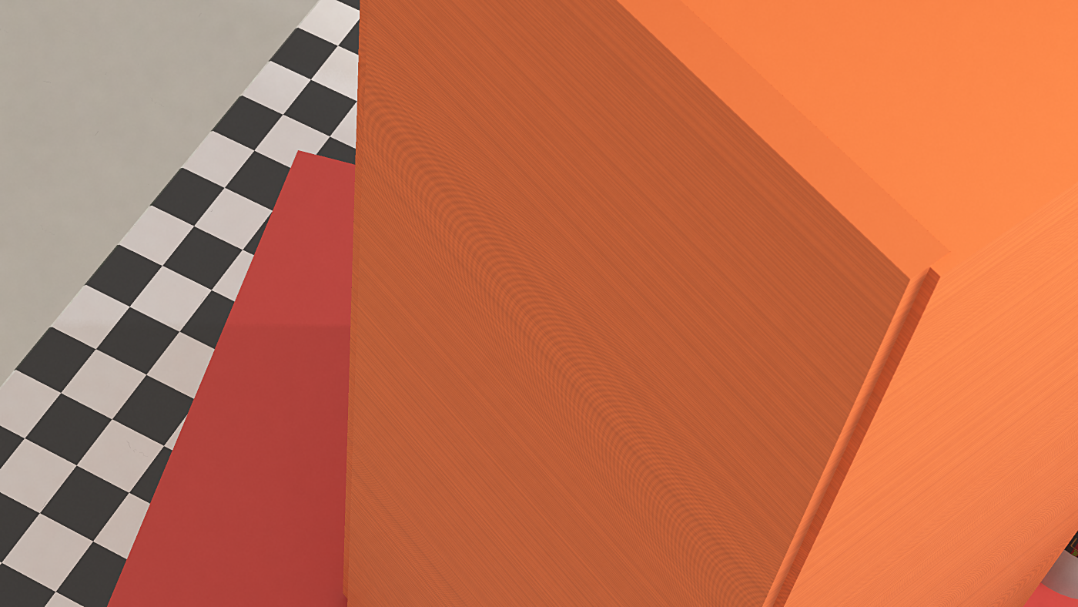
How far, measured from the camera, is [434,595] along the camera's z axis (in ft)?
2.777

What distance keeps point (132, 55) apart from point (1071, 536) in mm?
1446

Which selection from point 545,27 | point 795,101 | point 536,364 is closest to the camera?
point 795,101

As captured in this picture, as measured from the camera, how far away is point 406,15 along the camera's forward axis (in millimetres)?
585

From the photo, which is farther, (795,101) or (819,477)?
(819,477)

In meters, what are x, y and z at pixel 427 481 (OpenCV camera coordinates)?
(-0.046, 0.073, 0.779)

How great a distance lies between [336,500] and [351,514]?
0.472 ft

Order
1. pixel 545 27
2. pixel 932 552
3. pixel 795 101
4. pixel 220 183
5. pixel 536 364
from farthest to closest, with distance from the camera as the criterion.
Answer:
1. pixel 220 183
2. pixel 932 552
3. pixel 536 364
4. pixel 545 27
5. pixel 795 101

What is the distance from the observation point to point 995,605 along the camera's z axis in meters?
0.923

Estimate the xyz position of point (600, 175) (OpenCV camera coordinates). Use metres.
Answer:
(0.018, -0.036, 0.537)

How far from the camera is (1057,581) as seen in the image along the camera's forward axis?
1.031 m

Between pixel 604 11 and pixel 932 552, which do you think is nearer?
pixel 604 11

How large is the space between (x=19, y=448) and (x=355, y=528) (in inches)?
9.42

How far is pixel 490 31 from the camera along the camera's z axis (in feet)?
1.796

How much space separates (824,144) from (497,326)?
0.205 metres

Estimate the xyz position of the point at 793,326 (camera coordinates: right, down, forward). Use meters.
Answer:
(0.067, 0.006, 0.496)

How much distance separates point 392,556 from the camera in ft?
2.846

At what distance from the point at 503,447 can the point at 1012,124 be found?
274 millimetres

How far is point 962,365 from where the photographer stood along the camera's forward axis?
1.718 ft

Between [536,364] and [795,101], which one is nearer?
[795,101]

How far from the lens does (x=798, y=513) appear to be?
543mm

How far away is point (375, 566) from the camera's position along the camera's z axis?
2.940ft

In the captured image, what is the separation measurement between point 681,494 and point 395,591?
1.061 ft
